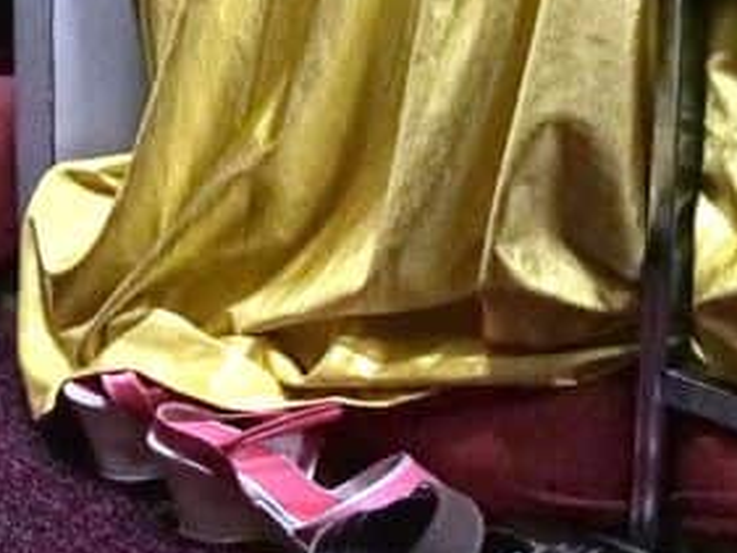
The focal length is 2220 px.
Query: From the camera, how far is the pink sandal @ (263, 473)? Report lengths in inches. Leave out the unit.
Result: 50.8
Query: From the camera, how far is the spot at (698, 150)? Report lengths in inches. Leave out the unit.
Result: 47.0
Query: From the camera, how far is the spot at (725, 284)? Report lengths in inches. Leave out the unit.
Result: 46.1
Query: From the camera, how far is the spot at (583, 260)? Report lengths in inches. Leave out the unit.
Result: 48.4
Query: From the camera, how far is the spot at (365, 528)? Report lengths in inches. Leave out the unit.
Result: 48.4
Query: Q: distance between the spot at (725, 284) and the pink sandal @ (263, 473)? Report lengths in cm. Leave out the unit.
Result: 29.6
